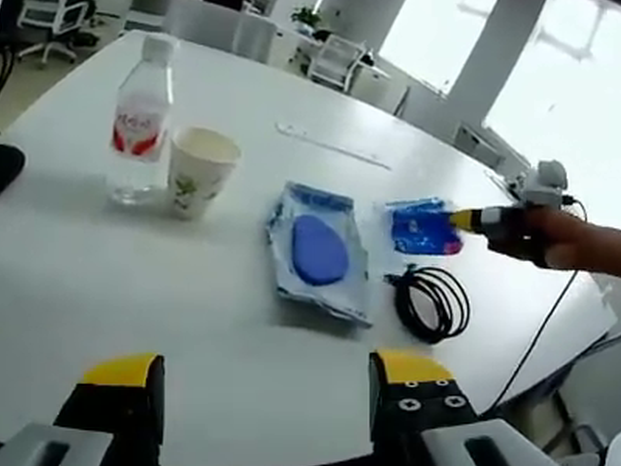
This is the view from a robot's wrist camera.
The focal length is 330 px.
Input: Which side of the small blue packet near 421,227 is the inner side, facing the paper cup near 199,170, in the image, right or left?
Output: Left
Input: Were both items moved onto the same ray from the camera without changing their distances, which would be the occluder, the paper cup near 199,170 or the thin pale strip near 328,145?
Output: The paper cup
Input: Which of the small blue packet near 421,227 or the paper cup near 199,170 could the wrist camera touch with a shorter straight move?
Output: The paper cup
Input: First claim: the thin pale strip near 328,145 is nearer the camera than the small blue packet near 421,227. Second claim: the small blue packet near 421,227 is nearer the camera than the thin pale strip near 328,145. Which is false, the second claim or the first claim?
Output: The first claim
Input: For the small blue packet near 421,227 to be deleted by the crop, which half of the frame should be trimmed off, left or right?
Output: Right
